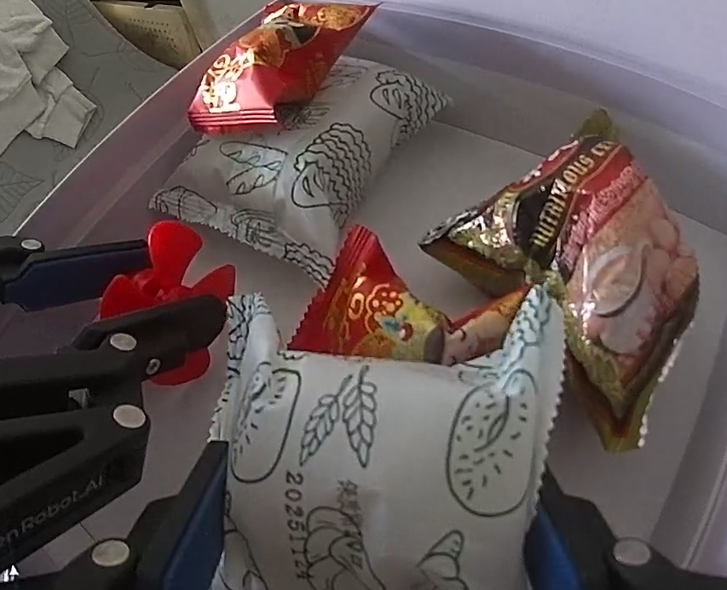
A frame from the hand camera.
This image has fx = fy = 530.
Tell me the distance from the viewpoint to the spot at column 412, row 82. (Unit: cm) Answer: Approximately 18.6 centimeters.
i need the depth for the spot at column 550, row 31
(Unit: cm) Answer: Approximately 15.8 centimeters.
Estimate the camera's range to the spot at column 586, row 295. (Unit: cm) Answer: Approximately 12.4 centimeters.
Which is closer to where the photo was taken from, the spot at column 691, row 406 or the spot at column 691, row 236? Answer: The spot at column 691, row 406.
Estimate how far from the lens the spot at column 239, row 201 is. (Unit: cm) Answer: Approximately 17.6 centimeters.
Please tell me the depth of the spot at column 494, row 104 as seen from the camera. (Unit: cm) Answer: Approximately 19.7 centimeters.
